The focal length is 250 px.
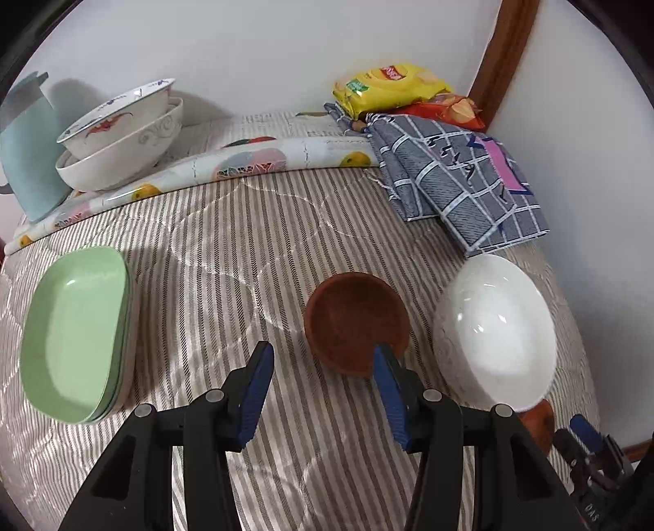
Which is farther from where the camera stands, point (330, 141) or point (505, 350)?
point (330, 141)

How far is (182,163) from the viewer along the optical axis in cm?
22.8

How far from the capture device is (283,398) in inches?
6.19

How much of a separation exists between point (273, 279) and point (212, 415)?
143 millimetres

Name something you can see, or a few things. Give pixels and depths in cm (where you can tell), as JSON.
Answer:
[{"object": "fruit-print mat", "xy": [245, 159], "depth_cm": 23.7}, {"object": "white bowl", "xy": [495, 331], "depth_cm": 18.2}, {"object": "light blue jug", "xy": [25, 163]}, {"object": "small brown dish", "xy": [540, 421]}, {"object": "brown bowl", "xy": [356, 323], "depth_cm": 17.4}, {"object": "checked cloth", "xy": [458, 180]}]

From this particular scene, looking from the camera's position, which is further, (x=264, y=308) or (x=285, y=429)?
(x=264, y=308)

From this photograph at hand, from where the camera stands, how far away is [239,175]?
24.6cm

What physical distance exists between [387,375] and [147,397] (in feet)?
0.552

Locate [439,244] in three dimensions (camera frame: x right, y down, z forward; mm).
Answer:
(125, -42, 247)

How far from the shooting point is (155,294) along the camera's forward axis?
177mm

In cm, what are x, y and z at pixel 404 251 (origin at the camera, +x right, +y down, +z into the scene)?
(8.0, -3.2, 23.6)

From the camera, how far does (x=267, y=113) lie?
349 mm

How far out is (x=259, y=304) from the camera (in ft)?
0.617

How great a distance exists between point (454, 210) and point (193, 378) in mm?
259

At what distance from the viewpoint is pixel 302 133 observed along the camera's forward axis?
32.0 centimetres

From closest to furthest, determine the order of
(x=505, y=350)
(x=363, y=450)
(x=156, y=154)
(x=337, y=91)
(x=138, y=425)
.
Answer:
(x=138, y=425), (x=363, y=450), (x=505, y=350), (x=156, y=154), (x=337, y=91)

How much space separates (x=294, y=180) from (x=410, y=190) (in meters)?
0.126

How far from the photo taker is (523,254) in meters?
0.272
